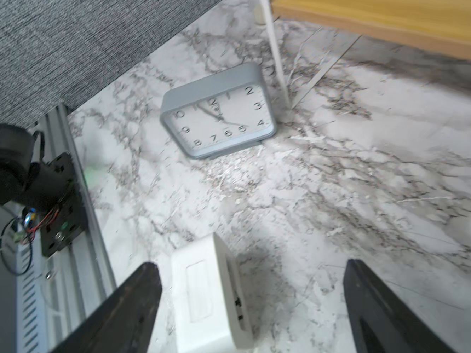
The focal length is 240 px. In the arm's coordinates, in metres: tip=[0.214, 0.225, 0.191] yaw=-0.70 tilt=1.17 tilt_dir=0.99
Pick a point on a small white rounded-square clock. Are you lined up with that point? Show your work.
Small white rounded-square clock: pixel (216, 113)
Where the gripper would land if it went straight down: (305, 321)
Error right in the image: about -0.084 m
Error up in the image: about 0.215 m
Image right, in the arm's axes = (cos(yaw), sin(yaw)) = (cos(-0.70), sin(-0.70)) = (0.765, -0.644)
Image up, in the arm's axes = (-sin(yaw), cos(yaw)) = (0.644, 0.765)
Move = error right * image right + error up * image up = -0.084 * (0.765, -0.644) + 0.215 * (0.644, 0.765) = (0.074, 0.219) m
New position = tip + move = (0.214, 0.225) + (0.074, 0.219) = (0.288, 0.444) m
Distance to move = sqrt(0.074^2 + 0.219^2) = 0.231 m
Lined up (within 0.02 m)? 0.231 >= 0.02, so no
